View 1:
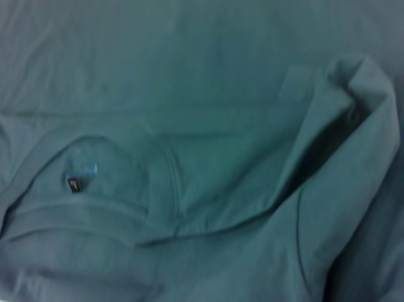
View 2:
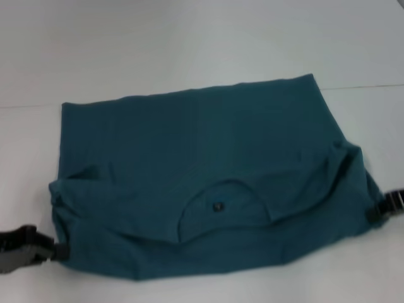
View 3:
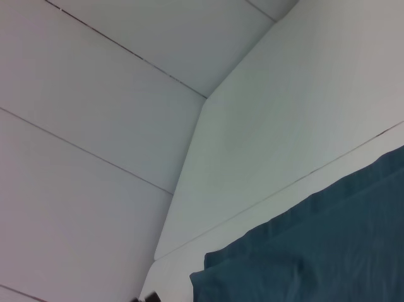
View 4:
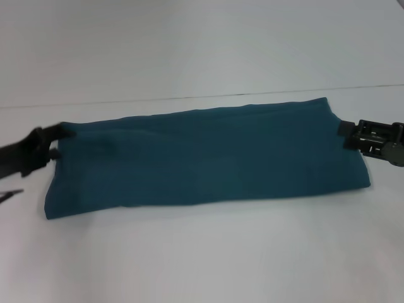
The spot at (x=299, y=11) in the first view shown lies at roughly 30.1 cm from the camera.
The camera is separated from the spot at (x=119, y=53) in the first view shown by 37.0 cm.
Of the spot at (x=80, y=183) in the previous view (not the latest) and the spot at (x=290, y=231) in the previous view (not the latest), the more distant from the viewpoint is the spot at (x=80, y=183) in the previous view (not the latest).
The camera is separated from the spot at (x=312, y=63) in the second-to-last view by 70.3 cm.
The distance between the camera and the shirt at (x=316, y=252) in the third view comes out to 43.9 cm.
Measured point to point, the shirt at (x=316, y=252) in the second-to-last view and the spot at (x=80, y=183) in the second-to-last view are 74.2 cm apart.
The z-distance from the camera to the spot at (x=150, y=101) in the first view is 33.7 cm.
